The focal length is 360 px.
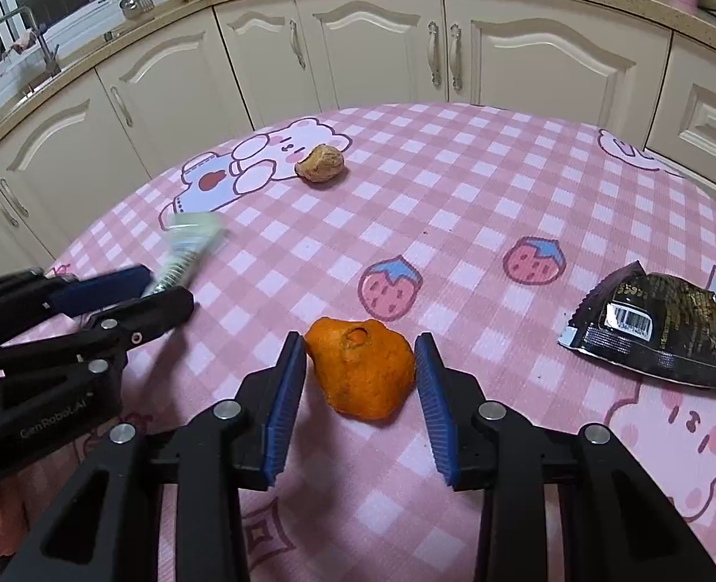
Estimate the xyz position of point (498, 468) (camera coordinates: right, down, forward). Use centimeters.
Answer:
(2.9, 3.7, 6.4)

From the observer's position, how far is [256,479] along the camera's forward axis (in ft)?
0.227

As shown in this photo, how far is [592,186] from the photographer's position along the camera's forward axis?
0.544ft

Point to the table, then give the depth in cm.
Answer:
(475, 175), 18.4 cm

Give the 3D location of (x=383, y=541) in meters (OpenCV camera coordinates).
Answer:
(0.008, 0.081, 0.095)

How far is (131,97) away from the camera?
0.797 meters

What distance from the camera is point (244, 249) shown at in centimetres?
17.9

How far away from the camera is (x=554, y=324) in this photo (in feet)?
0.420

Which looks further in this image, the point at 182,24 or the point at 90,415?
the point at 182,24

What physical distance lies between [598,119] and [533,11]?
0.215 meters

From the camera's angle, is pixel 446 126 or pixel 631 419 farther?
pixel 446 126

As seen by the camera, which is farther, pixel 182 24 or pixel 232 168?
pixel 182 24

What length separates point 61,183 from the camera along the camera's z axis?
74.0 centimetres

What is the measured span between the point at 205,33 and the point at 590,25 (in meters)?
1.083

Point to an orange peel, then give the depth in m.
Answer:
(360, 373), 0.113 m

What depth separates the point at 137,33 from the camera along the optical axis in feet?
2.271

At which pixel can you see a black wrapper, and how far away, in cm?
[654,332], 10.1 cm

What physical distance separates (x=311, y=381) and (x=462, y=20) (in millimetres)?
651

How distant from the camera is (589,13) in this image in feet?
1.089

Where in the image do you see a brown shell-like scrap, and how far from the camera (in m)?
(320, 161), 0.190 m

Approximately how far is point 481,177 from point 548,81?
486mm
